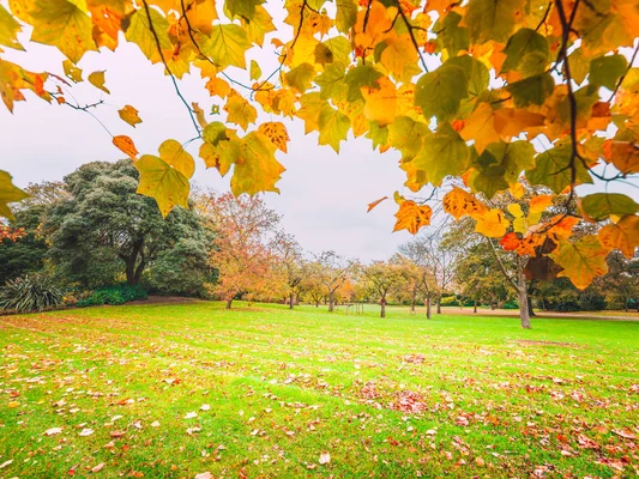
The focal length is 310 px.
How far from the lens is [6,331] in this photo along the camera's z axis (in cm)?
967

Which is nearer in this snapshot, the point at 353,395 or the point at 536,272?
the point at 536,272

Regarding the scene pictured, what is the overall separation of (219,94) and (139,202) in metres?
20.9

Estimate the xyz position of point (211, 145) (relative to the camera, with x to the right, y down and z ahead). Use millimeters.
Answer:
(-362, -319, 1074)

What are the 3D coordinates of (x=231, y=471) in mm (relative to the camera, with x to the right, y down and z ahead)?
(-742, 1988, 2713)

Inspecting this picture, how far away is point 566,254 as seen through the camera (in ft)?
3.23

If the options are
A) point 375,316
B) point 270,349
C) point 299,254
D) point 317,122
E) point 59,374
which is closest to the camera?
point 317,122

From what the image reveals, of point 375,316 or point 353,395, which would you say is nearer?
point 353,395

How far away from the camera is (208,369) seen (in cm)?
556

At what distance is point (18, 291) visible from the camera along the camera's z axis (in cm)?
1670

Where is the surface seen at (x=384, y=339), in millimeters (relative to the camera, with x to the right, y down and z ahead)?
(2020, 3083, 9499)

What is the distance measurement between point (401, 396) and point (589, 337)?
37.1 feet

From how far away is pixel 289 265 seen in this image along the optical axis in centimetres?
2693

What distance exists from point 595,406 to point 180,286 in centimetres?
2192

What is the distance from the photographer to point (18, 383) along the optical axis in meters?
4.79

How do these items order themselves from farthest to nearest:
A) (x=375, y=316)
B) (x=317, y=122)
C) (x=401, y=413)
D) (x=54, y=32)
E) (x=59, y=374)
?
1. (x=375, y=316)
2. (x=59, y=374)
3. (x=401, y=413)
4. (x=317, y=122)
5. (x=54, y=32)

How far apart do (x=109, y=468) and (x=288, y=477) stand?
1532 millimetres

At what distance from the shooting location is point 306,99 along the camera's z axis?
4.06 feet

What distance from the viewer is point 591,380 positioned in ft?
16.8

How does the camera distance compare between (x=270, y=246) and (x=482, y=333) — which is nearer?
(x=482, y=333)

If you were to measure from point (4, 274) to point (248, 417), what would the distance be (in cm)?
2695

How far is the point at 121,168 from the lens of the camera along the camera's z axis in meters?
21.6

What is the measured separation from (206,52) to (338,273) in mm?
27689
